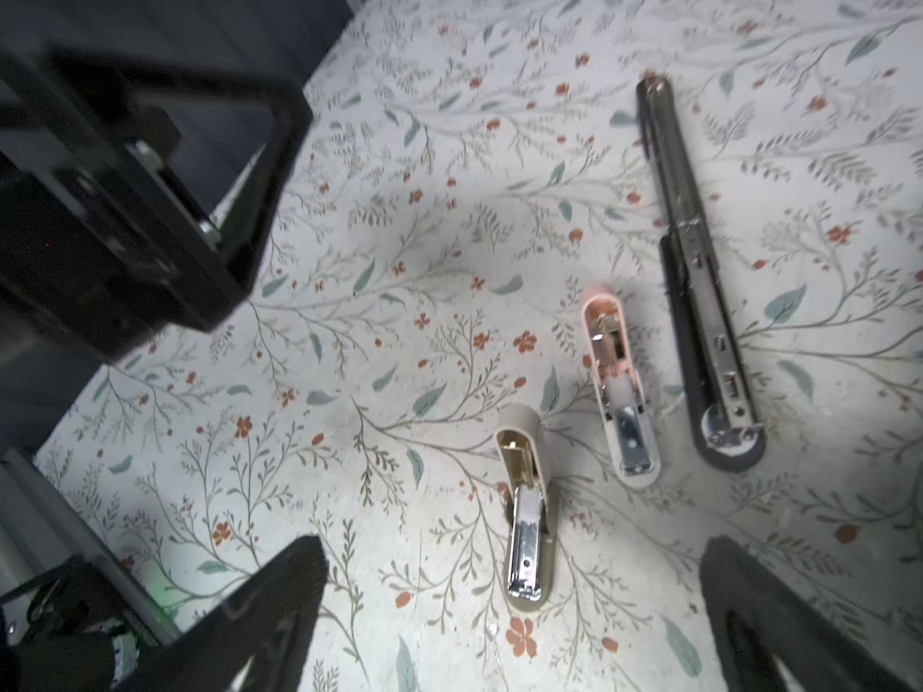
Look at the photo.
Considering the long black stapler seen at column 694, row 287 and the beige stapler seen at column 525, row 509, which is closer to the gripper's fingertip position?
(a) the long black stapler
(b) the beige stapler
(b) the beige stapler
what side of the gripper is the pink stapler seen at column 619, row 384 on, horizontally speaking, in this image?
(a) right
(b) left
(a) right
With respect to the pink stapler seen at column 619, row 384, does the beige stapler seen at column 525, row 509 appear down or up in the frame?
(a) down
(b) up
(a) down
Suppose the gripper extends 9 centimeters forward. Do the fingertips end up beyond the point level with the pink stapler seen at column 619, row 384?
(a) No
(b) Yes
(a) No
